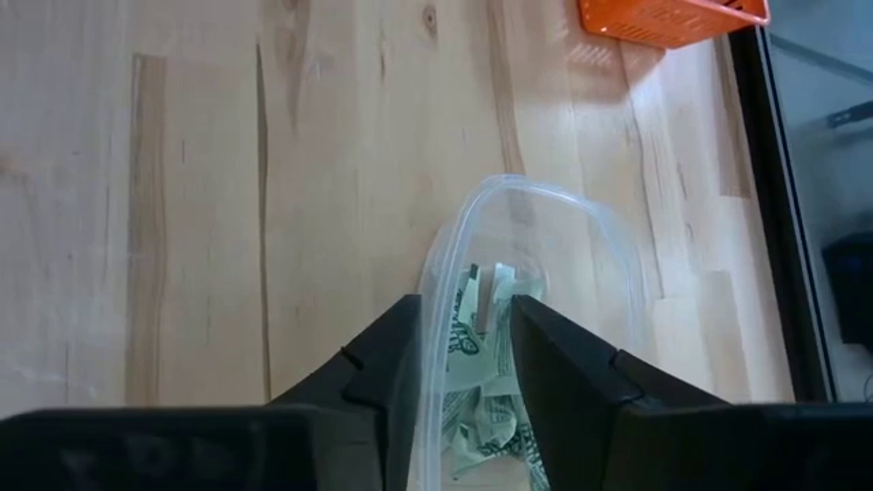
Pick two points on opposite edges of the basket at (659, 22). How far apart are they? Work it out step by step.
True size ≈ 11.0 cm
Opposite edges: (583, 23), (767, 23)
Size in the image = 767 - 583 = 184 px
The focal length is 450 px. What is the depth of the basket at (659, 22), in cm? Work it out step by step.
Distance = focal length * true size / size in the image = 450 * 11.0 / 184 = 26.9 cm
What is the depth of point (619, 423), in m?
0.06
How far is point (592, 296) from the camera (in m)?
0.25
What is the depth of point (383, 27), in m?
0.21
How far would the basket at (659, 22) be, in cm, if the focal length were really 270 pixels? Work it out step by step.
Distance = focal length * true size / size in the image = 270 * 11.0 / 184 = 16.1 cm
